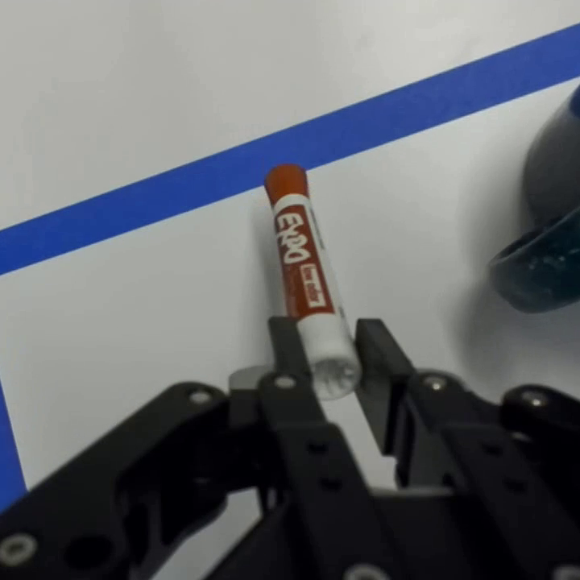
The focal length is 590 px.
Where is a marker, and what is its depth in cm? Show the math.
Position in the image: (311, 287)
Opposite edges: (284, 288), (333, 274)
Apparent span = √((333 − 284)² + (288 − 274)²) = 51 px
Real span ≈ 1.6 cm
Depth = focal length × real span ÷ apparent span = 590 × 1.6 ÷ 51 = 18.5 cm
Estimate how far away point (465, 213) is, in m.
0.27
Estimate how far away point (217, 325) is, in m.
0.29
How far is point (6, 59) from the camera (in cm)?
33.1
